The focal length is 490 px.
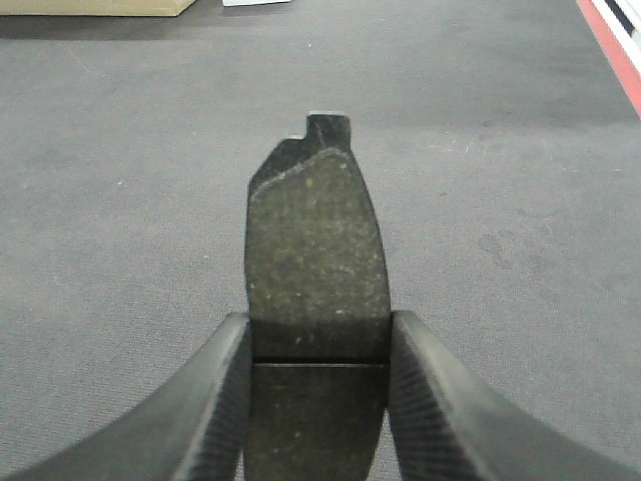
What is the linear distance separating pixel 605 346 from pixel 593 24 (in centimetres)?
64.7

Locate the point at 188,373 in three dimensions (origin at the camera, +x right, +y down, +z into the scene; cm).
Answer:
(-2.3, 2.6, 8.8)

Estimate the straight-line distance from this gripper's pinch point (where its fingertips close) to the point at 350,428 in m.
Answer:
0.022

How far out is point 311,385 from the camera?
0.390 feet

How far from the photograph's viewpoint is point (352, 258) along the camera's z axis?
0.379 ft

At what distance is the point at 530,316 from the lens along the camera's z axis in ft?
1.314

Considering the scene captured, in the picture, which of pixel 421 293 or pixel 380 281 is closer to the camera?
pixel 380 281

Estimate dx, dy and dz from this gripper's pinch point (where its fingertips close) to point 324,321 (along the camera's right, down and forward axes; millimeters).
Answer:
(1, -7, -5)

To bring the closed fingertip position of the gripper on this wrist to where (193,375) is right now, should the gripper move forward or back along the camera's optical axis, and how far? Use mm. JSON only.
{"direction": "back", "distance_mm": 34}

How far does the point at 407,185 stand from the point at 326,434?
434mm

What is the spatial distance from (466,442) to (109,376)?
0.383 metres

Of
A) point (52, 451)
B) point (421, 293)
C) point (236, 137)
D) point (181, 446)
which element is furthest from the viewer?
point (236, 137)

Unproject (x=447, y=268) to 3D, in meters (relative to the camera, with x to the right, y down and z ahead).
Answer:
(0.114, 0.040, 0.446)

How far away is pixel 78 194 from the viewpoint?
1.878ft

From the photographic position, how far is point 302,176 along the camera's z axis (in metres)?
0.114

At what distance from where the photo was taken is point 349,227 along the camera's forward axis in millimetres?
115

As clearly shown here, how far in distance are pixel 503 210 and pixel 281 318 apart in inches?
16.81

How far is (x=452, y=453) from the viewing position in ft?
0.245

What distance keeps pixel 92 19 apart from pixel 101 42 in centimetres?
14.5

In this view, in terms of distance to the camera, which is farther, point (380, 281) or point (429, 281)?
point (429, 281)

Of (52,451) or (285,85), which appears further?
(285,85)

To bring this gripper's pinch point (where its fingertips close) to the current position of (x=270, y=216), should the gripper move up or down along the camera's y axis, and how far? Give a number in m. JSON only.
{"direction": "up", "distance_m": 0.032}

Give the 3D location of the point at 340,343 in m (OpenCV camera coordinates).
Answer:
(0.005, 0.028, 0.117)

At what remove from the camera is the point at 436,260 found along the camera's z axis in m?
0.454

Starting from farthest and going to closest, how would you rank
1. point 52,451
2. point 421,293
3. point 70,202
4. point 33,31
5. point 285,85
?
point 33,31
point 285,85
point 70,202
point 421,293
point 52,451

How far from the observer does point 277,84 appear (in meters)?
0.741

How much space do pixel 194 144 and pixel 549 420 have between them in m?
0.491
